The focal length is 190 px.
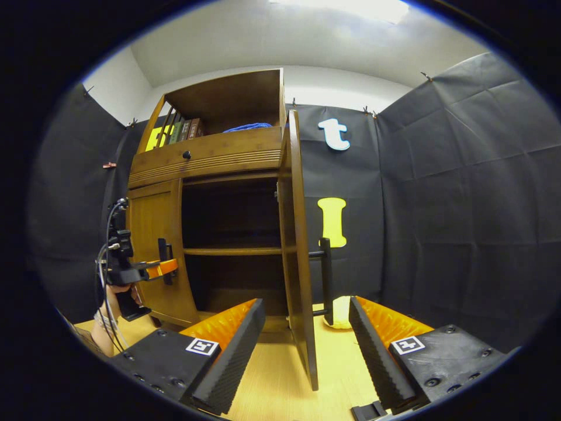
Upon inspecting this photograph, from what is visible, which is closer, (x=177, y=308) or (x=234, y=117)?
(x=177, y=308)

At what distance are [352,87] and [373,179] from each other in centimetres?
113.1

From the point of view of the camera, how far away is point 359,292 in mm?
969

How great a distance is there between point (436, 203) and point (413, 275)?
0.435 meters

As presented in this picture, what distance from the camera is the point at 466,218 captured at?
17.94 inches

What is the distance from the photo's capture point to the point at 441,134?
551 mm

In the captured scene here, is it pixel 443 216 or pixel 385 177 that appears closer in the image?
pixel 443 216

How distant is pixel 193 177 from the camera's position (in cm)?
49.3

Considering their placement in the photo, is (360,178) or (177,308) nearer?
(177,308)

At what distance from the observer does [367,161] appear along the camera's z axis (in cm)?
104.4

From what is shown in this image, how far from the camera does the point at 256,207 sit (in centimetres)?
84.6

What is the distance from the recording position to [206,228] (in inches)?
32.93

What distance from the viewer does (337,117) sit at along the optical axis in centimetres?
113.3

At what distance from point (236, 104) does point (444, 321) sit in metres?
1.572

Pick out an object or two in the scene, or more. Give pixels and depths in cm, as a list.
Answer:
- drawer knob [186, 155]: 48.4 cm

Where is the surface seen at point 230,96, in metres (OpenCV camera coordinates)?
(-0.270, -0.637, 0.753)

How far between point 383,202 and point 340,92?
1.158 meters

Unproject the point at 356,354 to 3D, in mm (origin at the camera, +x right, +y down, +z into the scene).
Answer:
(206, 487, 363)
